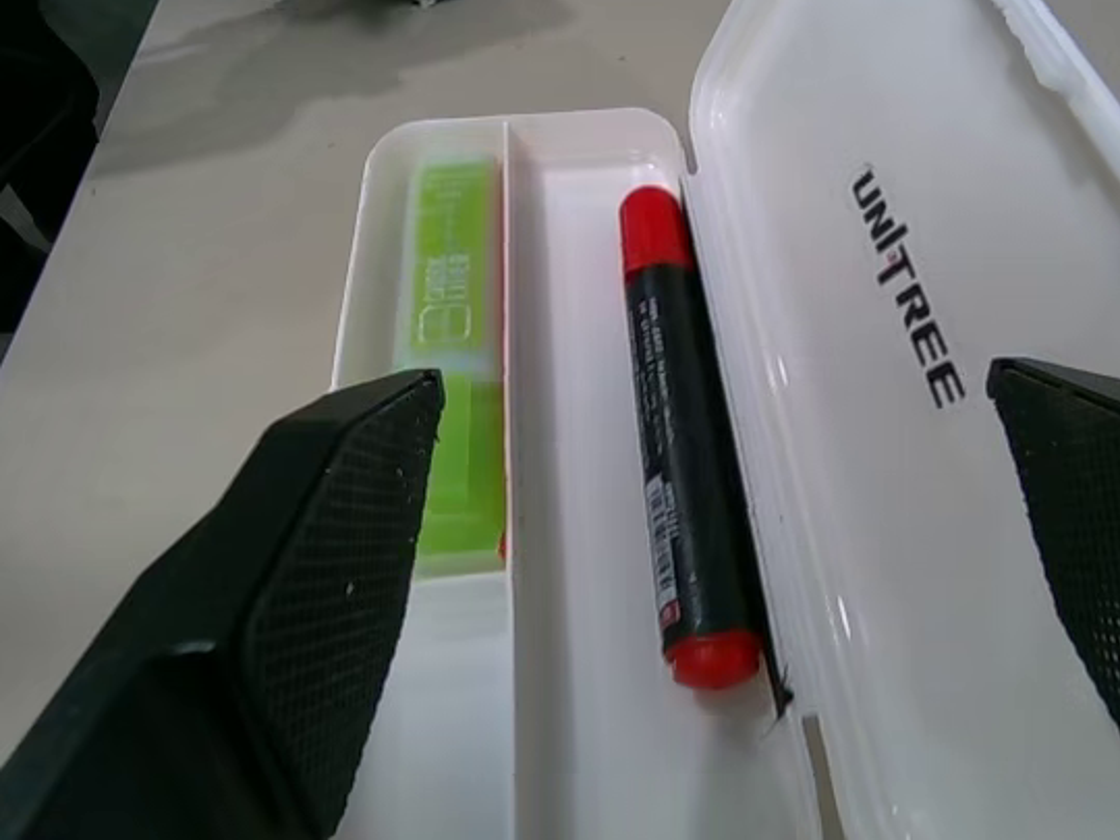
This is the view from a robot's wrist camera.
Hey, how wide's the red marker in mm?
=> 18 millimeters wide.
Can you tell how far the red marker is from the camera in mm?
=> The camera is 170 millimeters from the red marker.
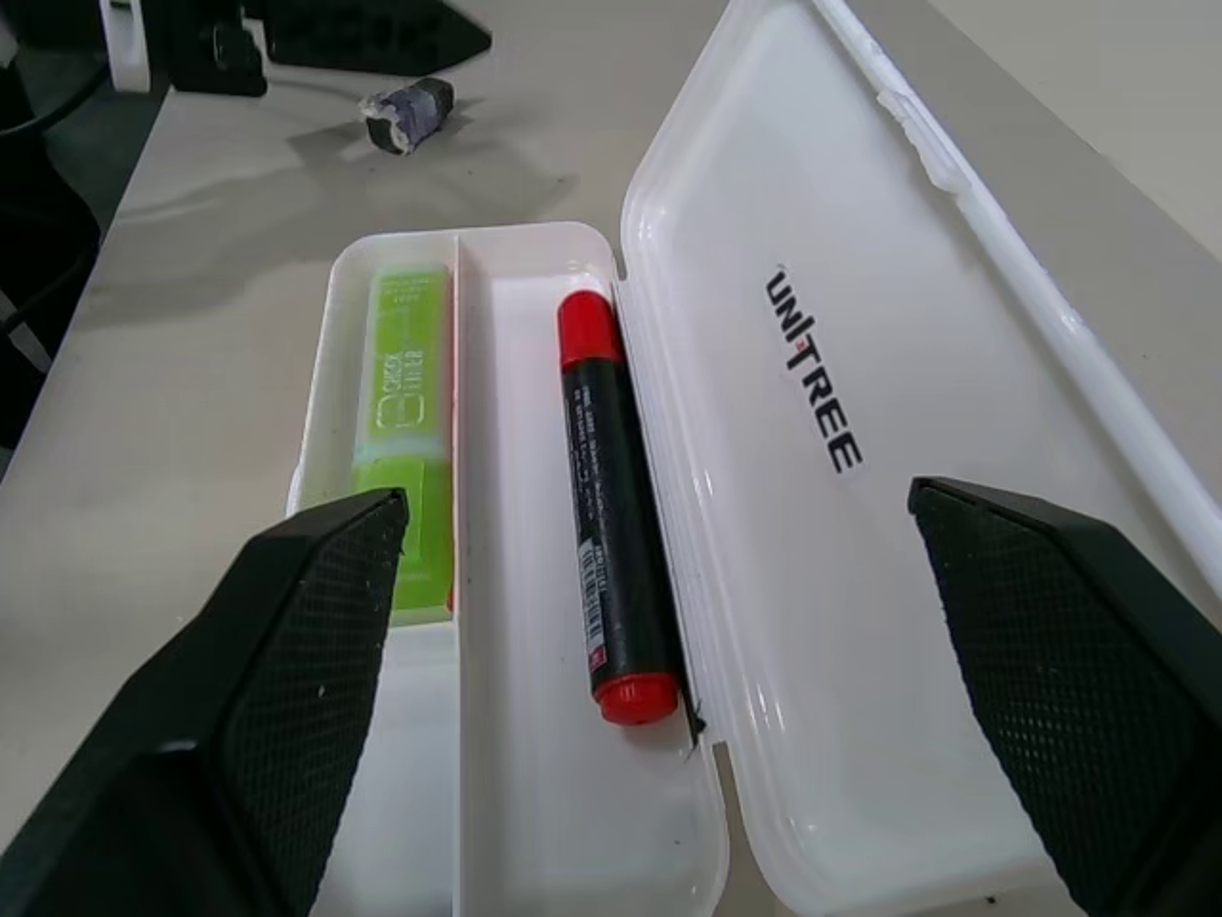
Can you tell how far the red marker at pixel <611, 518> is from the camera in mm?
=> The camera is 174 millimeters from the red marker at pixel <611, 518>.
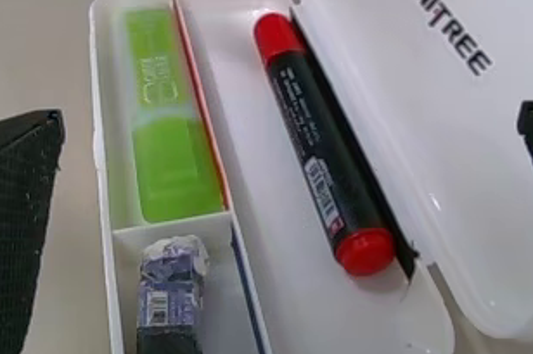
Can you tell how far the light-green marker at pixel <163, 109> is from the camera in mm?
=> The camera is 239 millimeters from the light-green marker at pixel <163, 109>.
